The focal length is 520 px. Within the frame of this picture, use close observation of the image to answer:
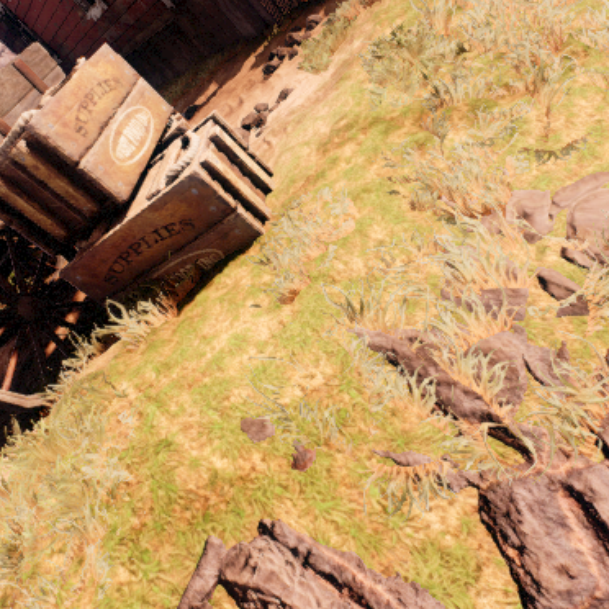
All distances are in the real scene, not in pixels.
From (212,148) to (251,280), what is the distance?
81 centimetres

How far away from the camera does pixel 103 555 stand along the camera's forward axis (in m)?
1.76

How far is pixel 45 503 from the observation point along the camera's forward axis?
2.03 m

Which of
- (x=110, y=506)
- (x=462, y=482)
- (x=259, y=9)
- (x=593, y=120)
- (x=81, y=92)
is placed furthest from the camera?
(x=259, y=9)

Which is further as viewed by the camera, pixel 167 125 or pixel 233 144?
pixel 167 125

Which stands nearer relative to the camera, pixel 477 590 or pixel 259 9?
pixel 477 590

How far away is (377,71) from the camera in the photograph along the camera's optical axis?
2848 mm

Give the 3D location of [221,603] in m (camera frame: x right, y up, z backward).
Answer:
(-0.24, -0.82, -1.64)

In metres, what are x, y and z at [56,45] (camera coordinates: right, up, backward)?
(-5.36, 5.59, -10.38)

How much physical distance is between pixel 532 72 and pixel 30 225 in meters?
2.70

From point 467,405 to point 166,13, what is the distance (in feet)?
23.7

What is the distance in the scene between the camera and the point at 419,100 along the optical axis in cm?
269

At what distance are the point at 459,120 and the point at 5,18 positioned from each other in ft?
41.0

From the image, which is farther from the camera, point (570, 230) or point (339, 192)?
point (339, 192)

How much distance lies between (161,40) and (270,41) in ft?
11.2

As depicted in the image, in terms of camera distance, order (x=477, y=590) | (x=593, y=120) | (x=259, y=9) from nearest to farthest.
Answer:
(x=477, y=590), (x=593, y=120), (x=259, y=9)

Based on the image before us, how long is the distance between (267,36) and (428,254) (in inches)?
190

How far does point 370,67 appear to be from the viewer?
2.93 metres

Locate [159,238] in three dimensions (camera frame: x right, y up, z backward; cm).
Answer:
(-74, 35, -264)

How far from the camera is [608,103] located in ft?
7.14

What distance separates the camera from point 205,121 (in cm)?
281

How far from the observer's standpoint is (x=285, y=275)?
217cm

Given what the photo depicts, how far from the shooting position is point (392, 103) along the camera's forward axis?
274 centimetres
